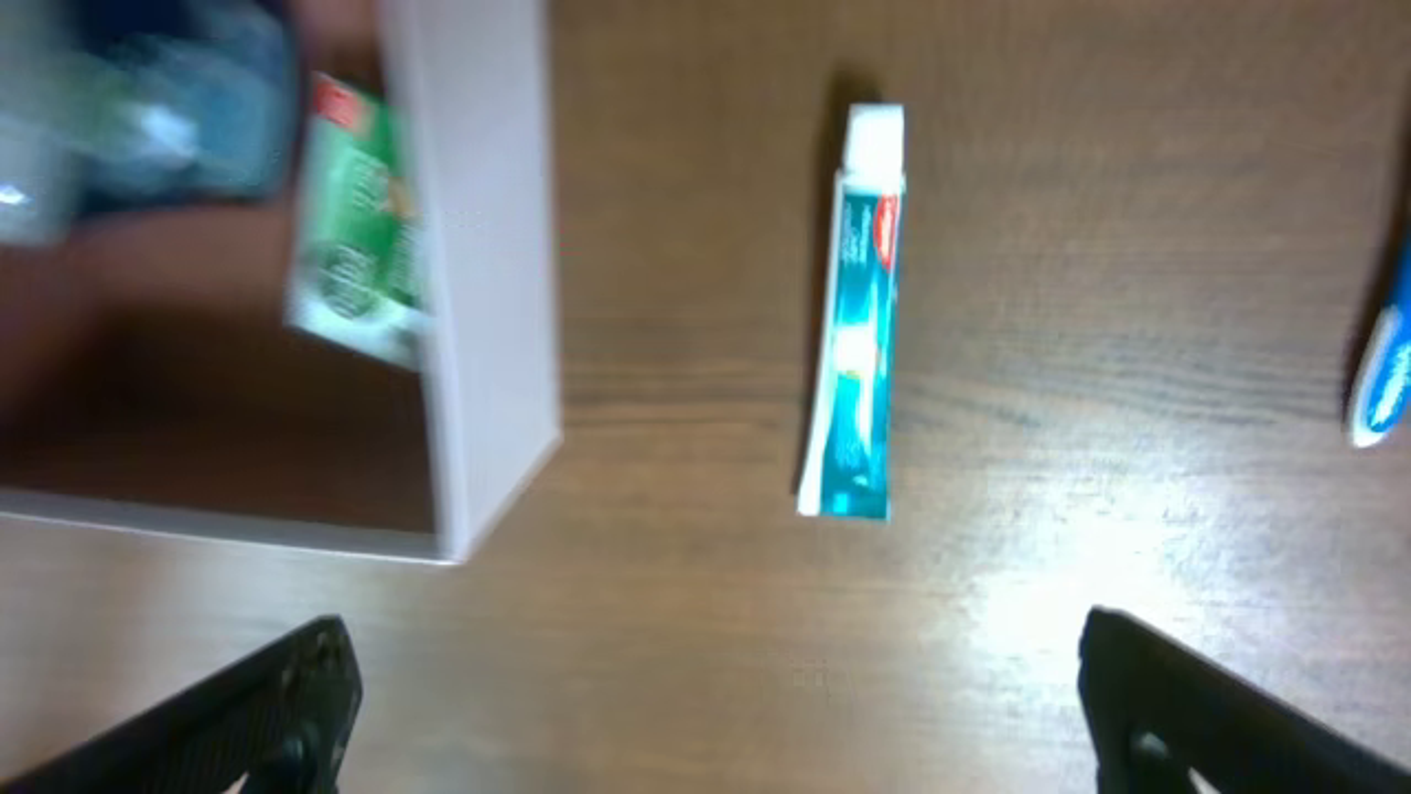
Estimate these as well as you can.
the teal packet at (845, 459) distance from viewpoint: 26 cm
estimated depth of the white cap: 22 cm
